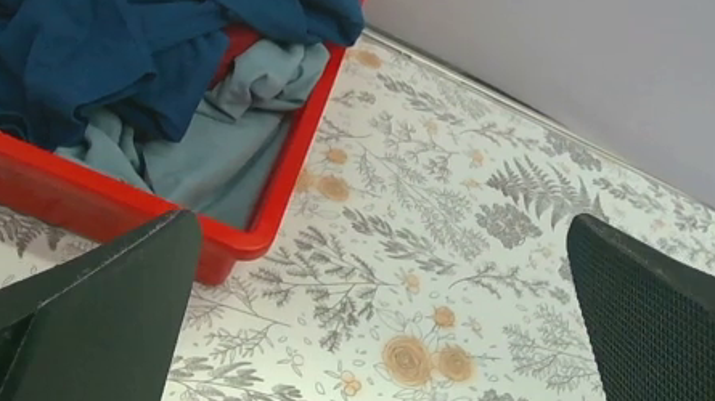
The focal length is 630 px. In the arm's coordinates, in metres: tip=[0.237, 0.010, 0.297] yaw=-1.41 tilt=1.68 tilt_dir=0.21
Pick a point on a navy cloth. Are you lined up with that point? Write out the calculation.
Navy cloth: pixel (73, 34)
Spot straight below the gripper: below the picture
Error right in the picture ~ -0.133 m
Error up in the picture ~ 0.240 m
Picture right, in the arm's axes = (cos(yaw), sin(yaw)) = (cos(-1.41), sin(-1.41)) = (0.160, -0.987)
Picture up, in the arm's axes = (-sin(yaw), cos(yaw)) = (0.987, 0.160)
Move = error right * picture right + error up * picture up = -0.133 * (0.160, -0.987) + 0.240 * (0.987, 0.160) = (0.216, 0.170) m
New position = tip + move = (0.237, 0.010) + (0.216, 0.170) = (0.453, 0.180) m
Distance to move = sqrt(0.216**2 + 0.170**2) = 0.275 m
Lined up (within 0.02 m)? 0.275 >= 0.02, so no
